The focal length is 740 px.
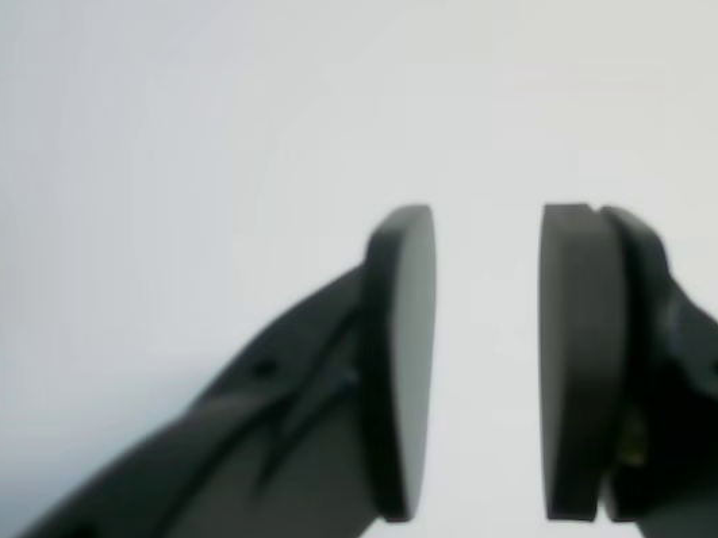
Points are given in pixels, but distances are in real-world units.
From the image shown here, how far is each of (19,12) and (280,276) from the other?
7.29 inches

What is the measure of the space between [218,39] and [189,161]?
0.156 ft

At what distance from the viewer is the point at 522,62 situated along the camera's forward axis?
9.15 inches

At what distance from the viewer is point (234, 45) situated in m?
0.293

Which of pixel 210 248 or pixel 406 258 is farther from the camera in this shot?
pixel 210 248

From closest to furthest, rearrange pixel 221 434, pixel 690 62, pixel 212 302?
1. pixel 221 434
2. pixel 690 62
3. pixel 212 302

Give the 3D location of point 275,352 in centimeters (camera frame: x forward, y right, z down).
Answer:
(9.0, -0.9, 1.0)

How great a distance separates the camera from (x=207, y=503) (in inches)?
2.70

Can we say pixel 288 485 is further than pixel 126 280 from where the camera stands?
No

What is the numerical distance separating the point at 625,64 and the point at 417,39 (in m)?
0.072

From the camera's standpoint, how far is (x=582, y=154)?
21.8 centimetres

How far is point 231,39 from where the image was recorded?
29.4 cm

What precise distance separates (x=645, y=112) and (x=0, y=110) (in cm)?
27.3

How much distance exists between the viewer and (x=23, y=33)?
13.84 inches

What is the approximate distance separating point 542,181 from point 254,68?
0.122 metres

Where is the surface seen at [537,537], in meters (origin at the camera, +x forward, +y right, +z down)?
(0.209, 0.053, 0.080)

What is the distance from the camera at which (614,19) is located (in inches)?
8.63

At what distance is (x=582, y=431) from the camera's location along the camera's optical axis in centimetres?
8.4

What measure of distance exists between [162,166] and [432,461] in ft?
0.509

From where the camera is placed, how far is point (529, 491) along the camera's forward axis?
0.212 m

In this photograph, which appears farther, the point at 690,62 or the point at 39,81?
the point at 39,81

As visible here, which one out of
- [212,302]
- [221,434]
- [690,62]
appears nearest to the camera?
[221,434]

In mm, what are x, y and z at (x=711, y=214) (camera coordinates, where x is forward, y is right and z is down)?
(196, 101, -16)
